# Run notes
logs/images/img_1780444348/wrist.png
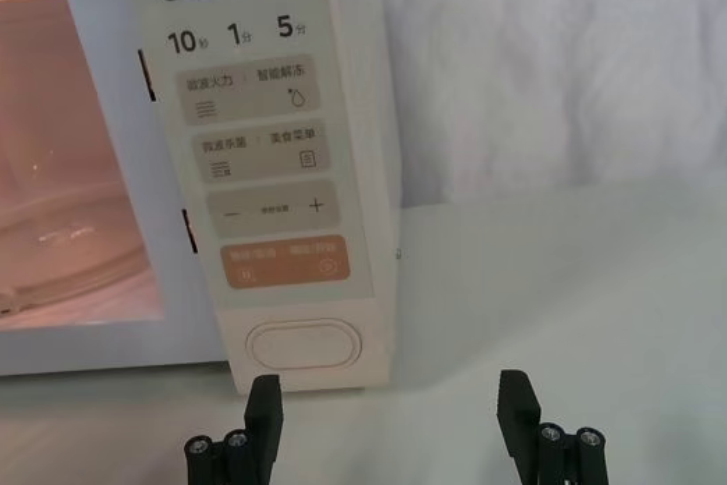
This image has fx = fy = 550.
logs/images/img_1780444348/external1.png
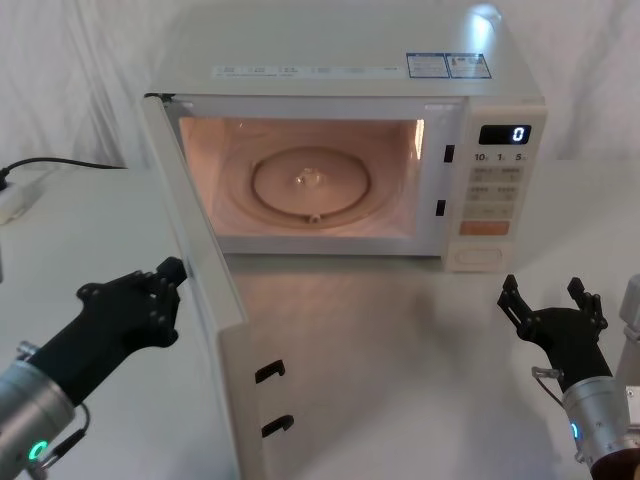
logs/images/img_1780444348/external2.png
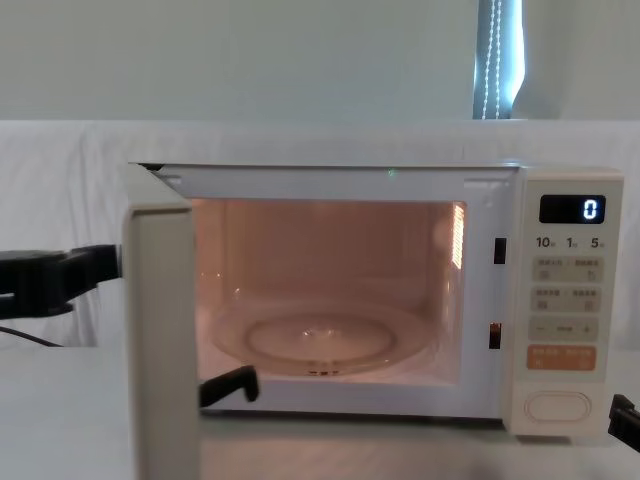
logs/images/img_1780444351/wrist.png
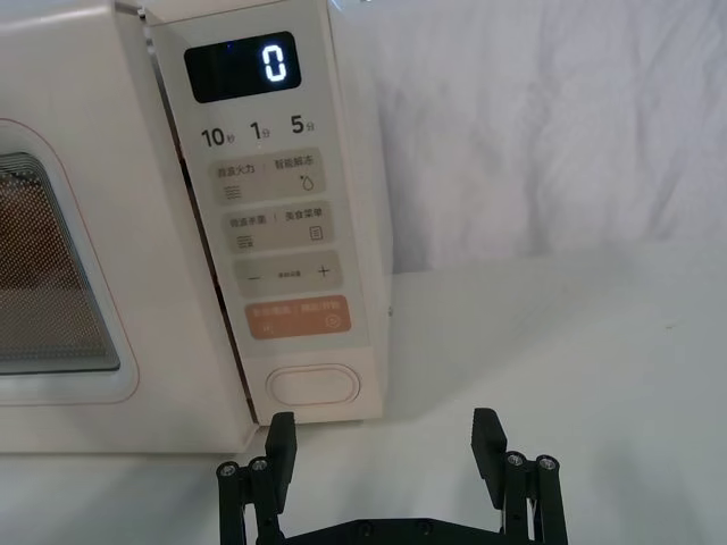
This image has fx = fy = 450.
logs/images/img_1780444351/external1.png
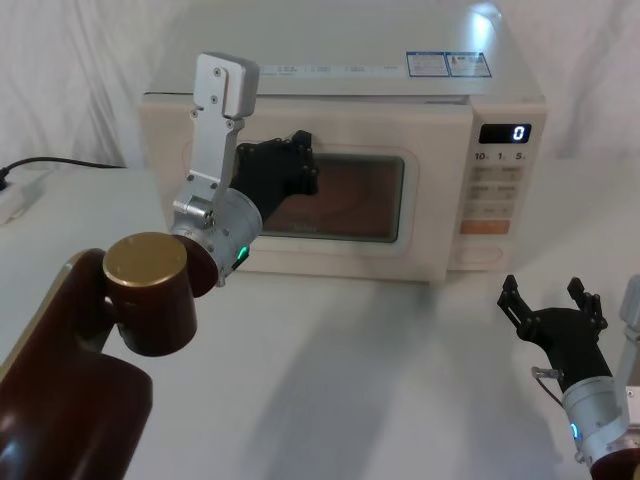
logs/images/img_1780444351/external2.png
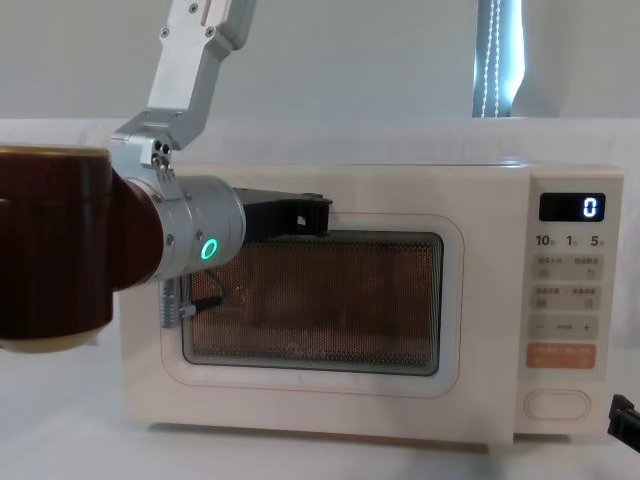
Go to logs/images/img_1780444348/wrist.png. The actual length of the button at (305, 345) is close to 5.7 centimeters.
